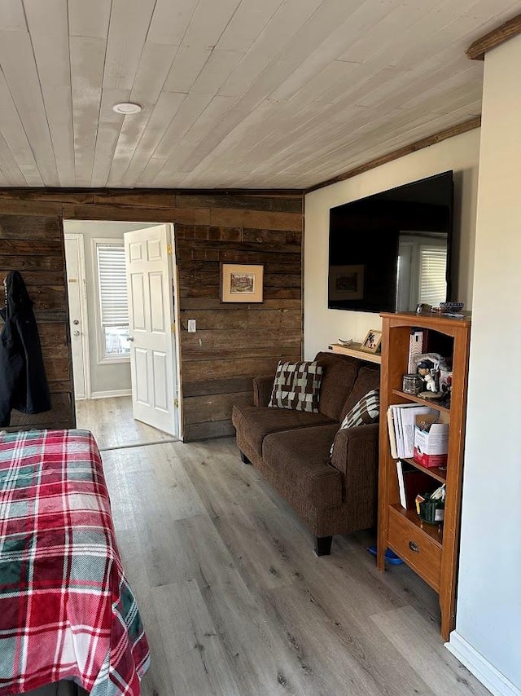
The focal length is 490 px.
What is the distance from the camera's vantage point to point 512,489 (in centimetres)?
173

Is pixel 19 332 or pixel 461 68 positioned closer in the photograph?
pixel 461 68

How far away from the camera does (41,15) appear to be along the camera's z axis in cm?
143

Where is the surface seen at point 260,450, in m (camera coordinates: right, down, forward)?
(0.00, 0.72, 3.45)

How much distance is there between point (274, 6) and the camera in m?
1.43

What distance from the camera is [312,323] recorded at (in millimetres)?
4648

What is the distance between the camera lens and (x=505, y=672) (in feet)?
5.96

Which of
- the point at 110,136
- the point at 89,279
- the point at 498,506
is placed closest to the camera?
the point at 498,506

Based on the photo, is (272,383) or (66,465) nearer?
(66,465)

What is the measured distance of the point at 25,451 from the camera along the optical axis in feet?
7.31

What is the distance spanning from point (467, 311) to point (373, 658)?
1.60 meters

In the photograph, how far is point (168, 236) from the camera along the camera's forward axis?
444cm

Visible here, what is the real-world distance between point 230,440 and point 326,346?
1297 millimetres

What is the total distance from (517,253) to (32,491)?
6.30ft

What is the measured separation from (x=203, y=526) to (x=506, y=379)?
2.12 metres

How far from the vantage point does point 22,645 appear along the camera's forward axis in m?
1.32

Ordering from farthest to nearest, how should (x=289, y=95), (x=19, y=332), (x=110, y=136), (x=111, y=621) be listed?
(x=19, y=332), (x=110, y=136), (x=289, y=95), (x=111, y=621)

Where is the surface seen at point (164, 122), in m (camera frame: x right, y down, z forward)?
(-0.48, -1.11, 2.43)

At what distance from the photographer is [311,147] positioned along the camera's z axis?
3027 mm

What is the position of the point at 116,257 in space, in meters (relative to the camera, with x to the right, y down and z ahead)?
(-1.91, -1.19, 6.50)

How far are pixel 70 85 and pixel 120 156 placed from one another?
1.18 meters

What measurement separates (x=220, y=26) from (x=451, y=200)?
5.37 feet

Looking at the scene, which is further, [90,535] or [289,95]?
[289,95]
